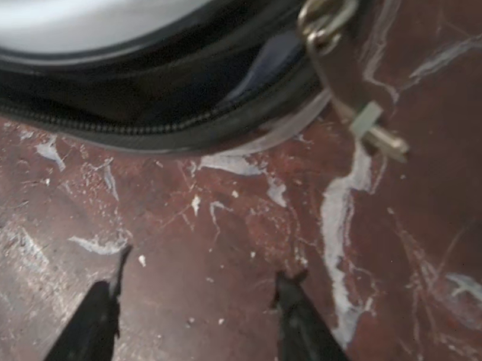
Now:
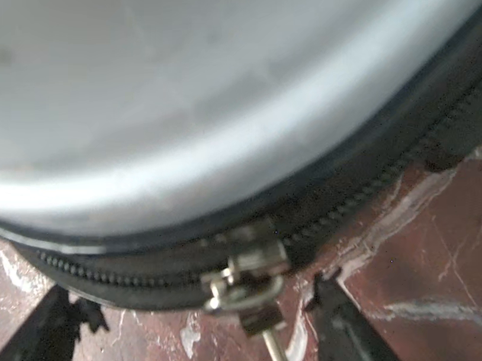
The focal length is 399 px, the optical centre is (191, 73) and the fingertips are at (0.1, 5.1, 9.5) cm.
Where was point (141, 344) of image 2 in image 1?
[240, 223]
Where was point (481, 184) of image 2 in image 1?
out of view
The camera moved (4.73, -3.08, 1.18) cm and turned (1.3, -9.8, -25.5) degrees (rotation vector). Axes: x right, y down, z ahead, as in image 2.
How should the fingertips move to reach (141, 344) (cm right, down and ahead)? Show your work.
In image 1: (240, 223)
Lens distortion: small
With the camera's turn undone = (240, 223) rotated by (-1.3, 9.8, 25.5) degrees = (235, 258)
Disparity in x = 235 - 141 = 94 px
Pixels from centre = 235 - 191 = 44 px
Depth = (focal length * move right - pixels from centre * move ahead) / disparity = (399 * 4.73 - 44 * 1.18) / 94 = (1887.27 - 51.92) / 94 = 1835.35 / 94 = 19.5 cm
Right of the camera: about -2.4 cm
Down from the camera: about 12.4 cm
From the fingertips = (right, down, depth) - fingertips = (-2.4, 12.4, 19.5) - (0.1, 5.1, 9.5) = (-2.5, 7.3, 10.0) cm
Between the fingers? no
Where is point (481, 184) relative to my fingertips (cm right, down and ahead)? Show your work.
In image 1: out of view, so can't triangulate
Depth by eye: about 17.1 cm
Right of the camera: about 12.5 cm
Down from the camera: about 4.5 cm
From the fingertips = (right, down, depth) - fingertips = (12.5, 4.5, 17.1) - (0.1, 5.1, 9.5) = (12.4, -0.6, 7.6) cm
Between the fingers? no
